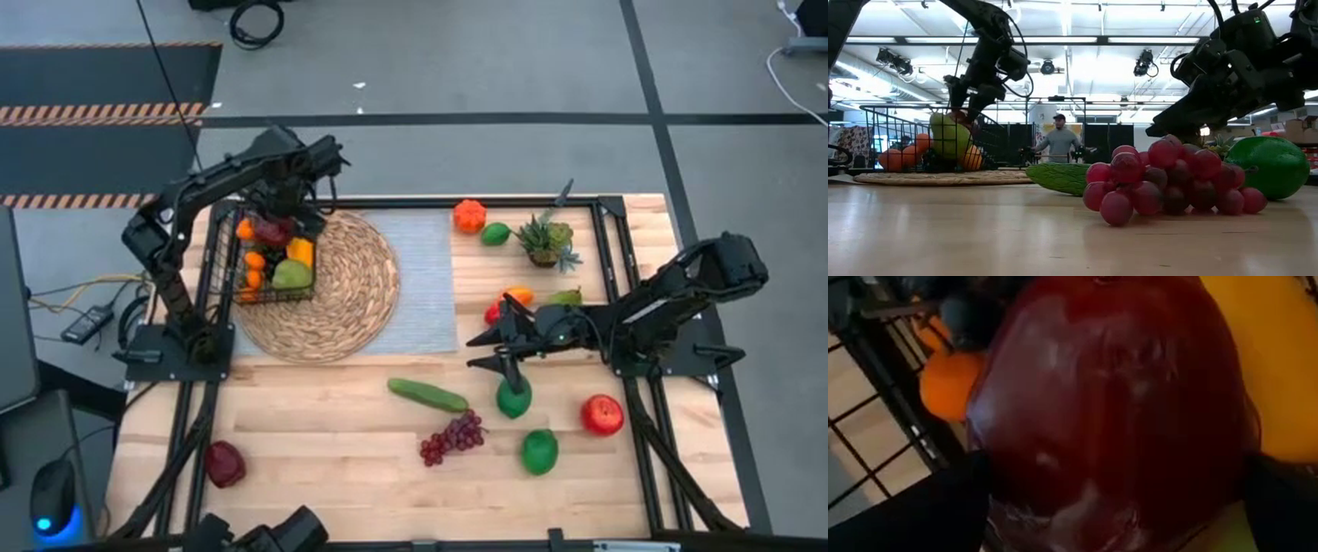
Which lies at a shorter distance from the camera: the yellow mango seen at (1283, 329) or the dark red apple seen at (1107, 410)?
The dark red apple.
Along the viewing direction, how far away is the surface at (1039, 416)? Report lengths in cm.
~9.3 centimetres.
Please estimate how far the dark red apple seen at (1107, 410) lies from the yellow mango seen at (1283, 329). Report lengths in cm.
~9.1 centimetres.
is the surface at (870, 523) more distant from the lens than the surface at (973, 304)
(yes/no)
No.
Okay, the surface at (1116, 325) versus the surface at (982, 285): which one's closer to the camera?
The surface at (1116, 325).
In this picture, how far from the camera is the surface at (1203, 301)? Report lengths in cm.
~9.6 centimetres.
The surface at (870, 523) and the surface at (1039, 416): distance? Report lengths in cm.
~3.9 centimetres.
